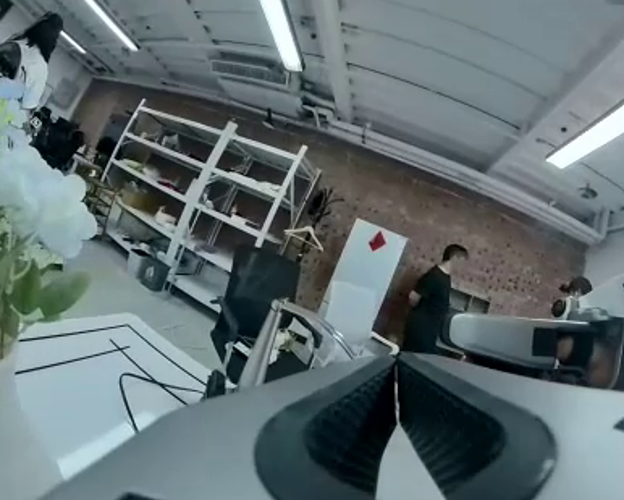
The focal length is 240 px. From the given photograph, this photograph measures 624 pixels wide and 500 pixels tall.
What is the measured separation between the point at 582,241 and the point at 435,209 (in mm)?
2318

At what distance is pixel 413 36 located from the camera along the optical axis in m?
1.38

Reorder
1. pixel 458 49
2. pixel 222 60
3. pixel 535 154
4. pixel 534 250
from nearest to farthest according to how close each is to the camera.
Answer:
pixel 458 49, pixel 535 154, pixel 534 250, pixel 222 60

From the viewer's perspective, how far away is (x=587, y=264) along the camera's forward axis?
191.2cm

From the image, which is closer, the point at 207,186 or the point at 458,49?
the point at 458,49

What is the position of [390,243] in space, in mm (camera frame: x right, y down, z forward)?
(713, -55, 2169)

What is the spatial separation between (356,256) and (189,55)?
3.70m

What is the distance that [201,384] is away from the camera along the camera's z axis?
1.667ft

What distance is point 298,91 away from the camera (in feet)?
8.63

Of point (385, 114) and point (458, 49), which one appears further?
point (385, 114)

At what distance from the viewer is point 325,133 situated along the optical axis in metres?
3.04

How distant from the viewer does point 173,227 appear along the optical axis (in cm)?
277.5

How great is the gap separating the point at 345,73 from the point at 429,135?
1.22 m

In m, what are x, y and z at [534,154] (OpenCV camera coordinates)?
(2.246, -1.001, 1.714)

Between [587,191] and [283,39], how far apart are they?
9.897ft

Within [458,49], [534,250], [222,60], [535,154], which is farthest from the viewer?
[222,60]

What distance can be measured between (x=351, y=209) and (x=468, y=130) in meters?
1.63

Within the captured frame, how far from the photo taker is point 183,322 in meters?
2.22

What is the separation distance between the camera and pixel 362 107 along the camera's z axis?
8.703 feet

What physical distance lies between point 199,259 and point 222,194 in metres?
0.85

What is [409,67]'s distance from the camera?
5.616 ft

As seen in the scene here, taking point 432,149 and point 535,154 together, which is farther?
point 432,149

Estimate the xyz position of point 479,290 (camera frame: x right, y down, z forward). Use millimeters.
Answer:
(1931, 527, 2415)
